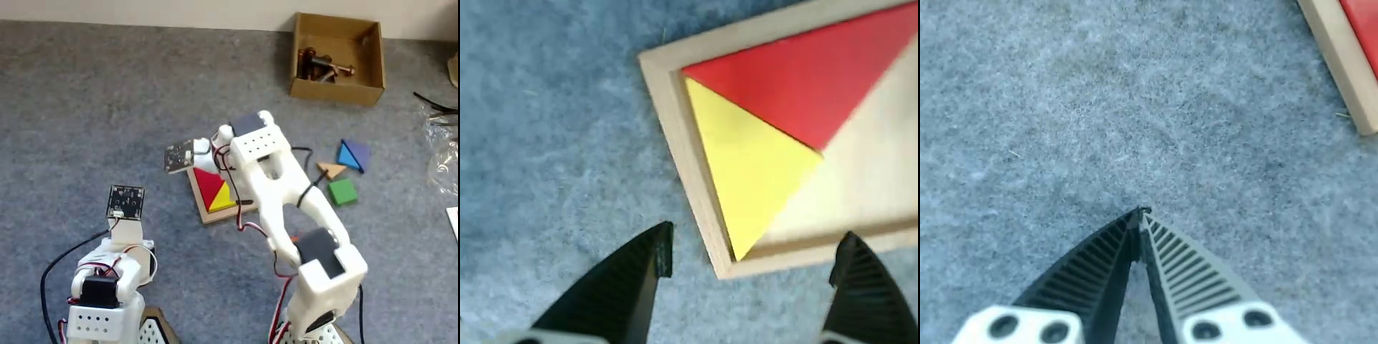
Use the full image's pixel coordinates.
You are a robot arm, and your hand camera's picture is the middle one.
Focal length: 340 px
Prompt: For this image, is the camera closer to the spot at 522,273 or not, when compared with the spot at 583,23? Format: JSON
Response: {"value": false}

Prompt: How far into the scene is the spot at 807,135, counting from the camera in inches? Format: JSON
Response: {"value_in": 5.5}

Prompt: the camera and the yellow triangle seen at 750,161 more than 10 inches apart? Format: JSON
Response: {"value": false}

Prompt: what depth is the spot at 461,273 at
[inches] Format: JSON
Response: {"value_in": 8.1}

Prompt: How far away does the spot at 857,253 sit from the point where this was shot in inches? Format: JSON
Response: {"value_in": 4.1}

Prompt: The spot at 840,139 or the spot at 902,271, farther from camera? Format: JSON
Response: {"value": "spot at 902,271"}

